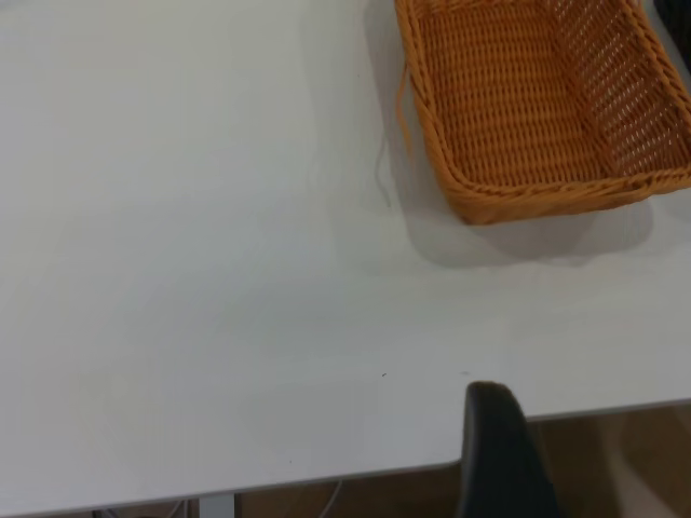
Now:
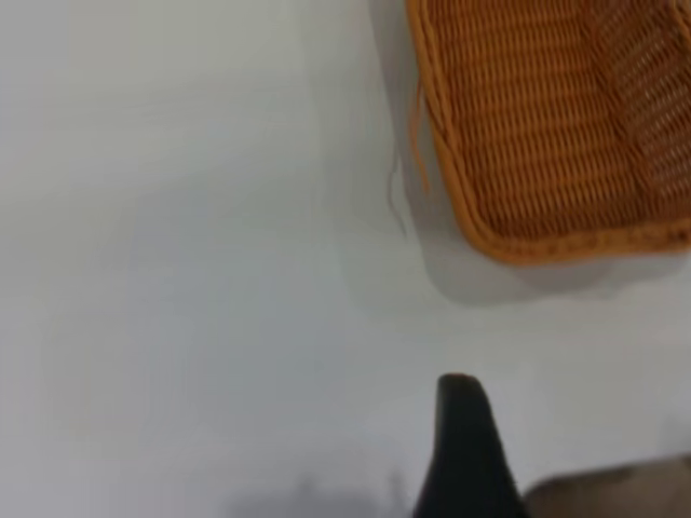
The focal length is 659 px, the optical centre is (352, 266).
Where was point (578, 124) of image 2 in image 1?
[548, 119]
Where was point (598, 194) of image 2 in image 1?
[567, 176]
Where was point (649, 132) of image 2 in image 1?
[612, 123]
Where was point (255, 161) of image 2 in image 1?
[257, 139]
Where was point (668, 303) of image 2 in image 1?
[633, 269]
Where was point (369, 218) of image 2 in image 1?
[358, 190]
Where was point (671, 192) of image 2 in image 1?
[633, 173]
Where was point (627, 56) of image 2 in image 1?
[592, 63]
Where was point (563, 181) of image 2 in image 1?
[535, 164]
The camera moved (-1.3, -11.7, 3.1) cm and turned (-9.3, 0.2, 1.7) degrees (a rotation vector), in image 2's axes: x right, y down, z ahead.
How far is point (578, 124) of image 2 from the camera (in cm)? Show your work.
In image 1: (548, 119)
Lens distortion: small
Without the rotation = (548, 119) rotated by (9.3, -0.2, -1.7) degrees = (549, -5)
Parallax in y = -5 − 124 = -129 px
Pixels from centre = -5 − 266 = -271 px
Depth = (focal length × move down − pixels from centre × move ahead) / parallax = (659 × (-11.7) − (-271) × 3.1) / (-129) = (-7710.3 − (-840.1)) / (-129) = -6870.2 / (-129) = 53.3 cm
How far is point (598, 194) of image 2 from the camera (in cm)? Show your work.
In image 1: (567, 176)
Lens distortion: small
Without the rotation = (567, 176) rotated by (9.3, -0.2, -1.7) degrees = (568, 57)
Parallax in y = 57 − 194 = -137 px
Pixels from centre = 57 − 266 = -209 px
Depth = (focal length × move down − pixels from centre × move ahead) / parallax = (659 × (-11.7) − (-209) × 3.1) / (-137) = (-7710.3 − (-647.9)) / (-137) = -7062.4 / (-137) = 51.6 cm
